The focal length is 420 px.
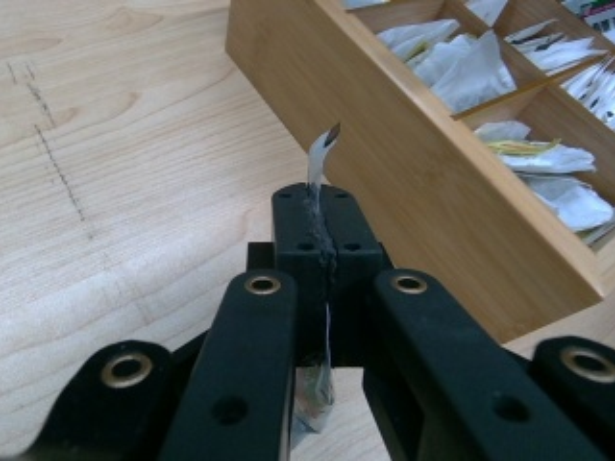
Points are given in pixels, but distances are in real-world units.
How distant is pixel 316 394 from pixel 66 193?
0.16 m

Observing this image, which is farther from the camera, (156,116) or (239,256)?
(156,116)

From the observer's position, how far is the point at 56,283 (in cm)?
16.5

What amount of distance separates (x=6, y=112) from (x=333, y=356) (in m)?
0.21

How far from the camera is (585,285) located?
14.0 centimetres

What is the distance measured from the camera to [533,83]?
19.5cm

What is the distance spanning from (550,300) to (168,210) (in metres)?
0.16

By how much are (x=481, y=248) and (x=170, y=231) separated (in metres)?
0.13

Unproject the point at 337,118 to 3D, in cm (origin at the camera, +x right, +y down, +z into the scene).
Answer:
(1.4, -5.5, 20.6)

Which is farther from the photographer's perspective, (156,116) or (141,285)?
(156,116)

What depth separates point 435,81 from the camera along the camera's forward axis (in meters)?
0.20

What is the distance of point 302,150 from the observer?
0.24 meters

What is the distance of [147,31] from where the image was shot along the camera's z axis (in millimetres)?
258

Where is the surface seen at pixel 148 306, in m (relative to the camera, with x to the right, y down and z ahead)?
(-0.066, 0.032, 0.170)

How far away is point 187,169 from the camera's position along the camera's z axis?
0.21 meters

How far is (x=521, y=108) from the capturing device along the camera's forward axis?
20.7 centimetres

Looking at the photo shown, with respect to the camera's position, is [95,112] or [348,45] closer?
[348,45]
